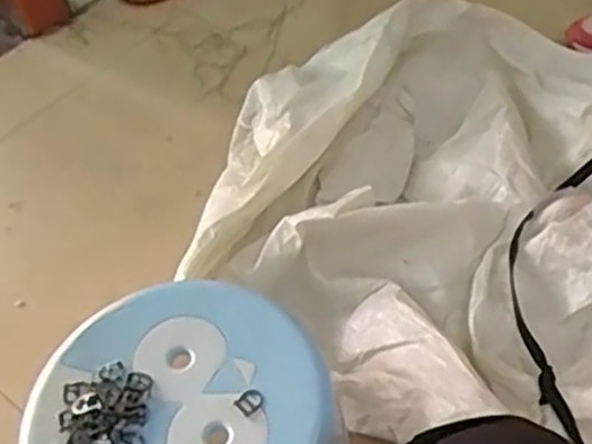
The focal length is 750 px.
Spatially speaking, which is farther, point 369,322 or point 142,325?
point 369,322

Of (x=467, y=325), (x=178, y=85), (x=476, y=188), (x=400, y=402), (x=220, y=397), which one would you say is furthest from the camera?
(x=178, y=85)

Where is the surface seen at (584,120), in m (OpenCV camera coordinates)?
(0.355, -0.125, 0.900)

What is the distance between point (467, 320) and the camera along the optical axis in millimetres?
770

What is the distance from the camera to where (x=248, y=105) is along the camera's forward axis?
100.1 cm

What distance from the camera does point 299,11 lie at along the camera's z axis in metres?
1.172

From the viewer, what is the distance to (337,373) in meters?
0.754

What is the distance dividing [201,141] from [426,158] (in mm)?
303

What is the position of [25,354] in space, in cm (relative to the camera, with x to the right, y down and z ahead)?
(-31.2, 15.2, 89.5)

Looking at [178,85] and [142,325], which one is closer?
[142,325]

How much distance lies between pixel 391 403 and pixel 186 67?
0.631 meters

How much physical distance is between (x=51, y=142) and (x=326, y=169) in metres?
0.383

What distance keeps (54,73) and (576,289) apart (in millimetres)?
774

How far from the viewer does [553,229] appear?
0.771 meters

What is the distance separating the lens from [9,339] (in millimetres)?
895

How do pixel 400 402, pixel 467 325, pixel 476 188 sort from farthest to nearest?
pixel 476 188 → pixel 467 325 → pixel 400 402

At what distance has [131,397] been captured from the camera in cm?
58.4

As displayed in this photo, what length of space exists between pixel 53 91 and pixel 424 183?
0.557m

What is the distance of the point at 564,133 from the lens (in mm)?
930

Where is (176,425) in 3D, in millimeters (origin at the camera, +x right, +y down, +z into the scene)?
(-88, 151, 570)

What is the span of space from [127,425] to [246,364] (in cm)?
9.7

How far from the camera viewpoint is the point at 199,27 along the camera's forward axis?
1.121 metres

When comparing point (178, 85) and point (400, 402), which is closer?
point (400, 402)
